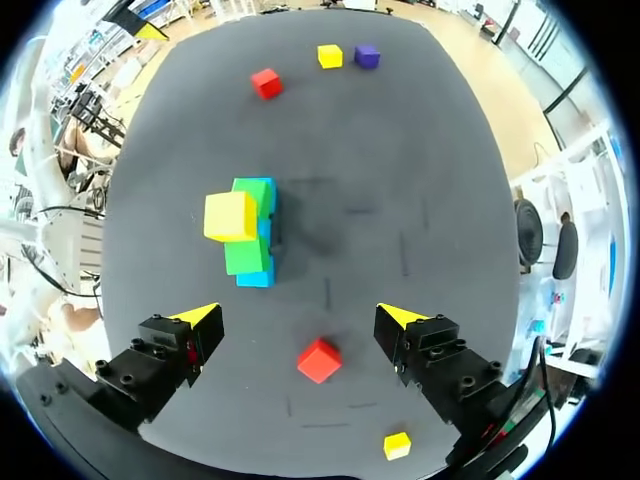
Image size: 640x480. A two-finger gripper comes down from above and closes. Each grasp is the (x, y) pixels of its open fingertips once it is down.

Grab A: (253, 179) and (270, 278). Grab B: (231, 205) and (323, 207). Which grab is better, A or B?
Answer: A

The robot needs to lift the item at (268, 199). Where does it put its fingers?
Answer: [[203, 227], [282, 220]]

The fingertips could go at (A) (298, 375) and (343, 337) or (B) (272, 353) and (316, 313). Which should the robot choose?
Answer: A

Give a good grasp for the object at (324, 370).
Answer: [[299, 342], [337, 370]]

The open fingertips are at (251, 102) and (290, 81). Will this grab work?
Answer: Yes

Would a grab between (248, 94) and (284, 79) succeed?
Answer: Yes

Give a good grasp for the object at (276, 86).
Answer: [[251, 96], [283, 80]]

